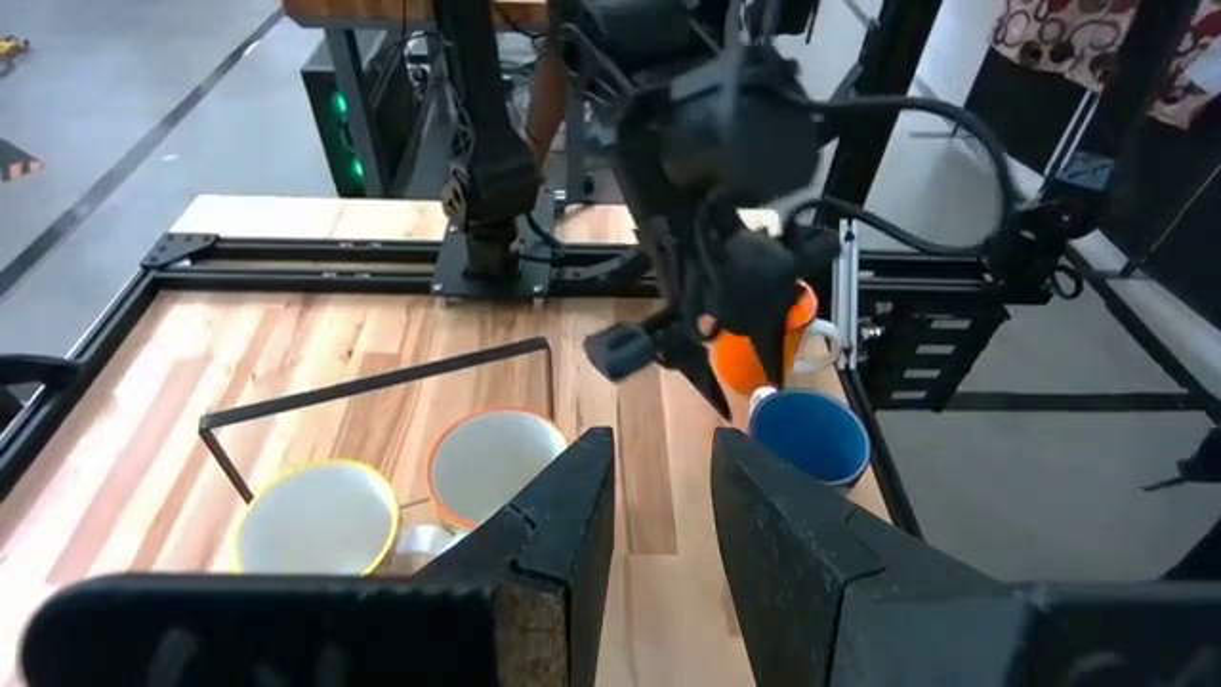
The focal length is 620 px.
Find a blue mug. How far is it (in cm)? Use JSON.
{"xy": [804, 426], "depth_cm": 48.4}
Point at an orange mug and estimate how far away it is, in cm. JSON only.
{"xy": [735, 361], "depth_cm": 57.4}
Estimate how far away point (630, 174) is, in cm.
37.3
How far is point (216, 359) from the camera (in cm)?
61.2
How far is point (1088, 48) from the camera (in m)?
2.21
